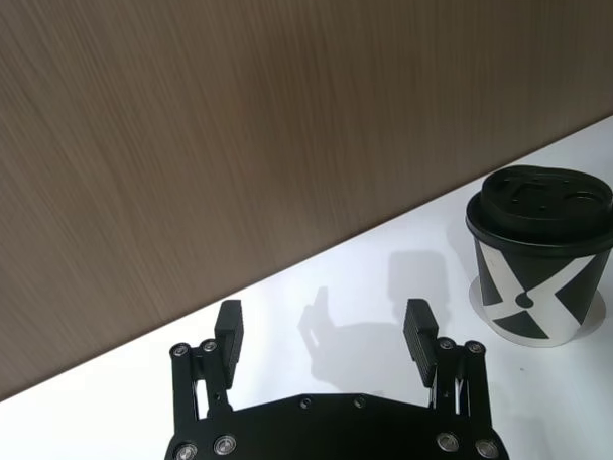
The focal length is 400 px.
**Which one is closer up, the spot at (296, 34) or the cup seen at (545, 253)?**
The cup seen at (545, 253)

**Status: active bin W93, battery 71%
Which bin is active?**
Bin W93.

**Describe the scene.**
A black two-fingered gripper is open over a white surface, with shadows falling between its fingers. A lidded paper cup stands on the right, and a brown wood-grain panel fills the background.

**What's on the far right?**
It's a black and white disposable cup with a black lid.

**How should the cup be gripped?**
Gently around the sides, keeping it upright.

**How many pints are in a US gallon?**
8 pints.

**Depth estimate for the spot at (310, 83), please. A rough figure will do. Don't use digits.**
Three hundred fifty-nine millimetres

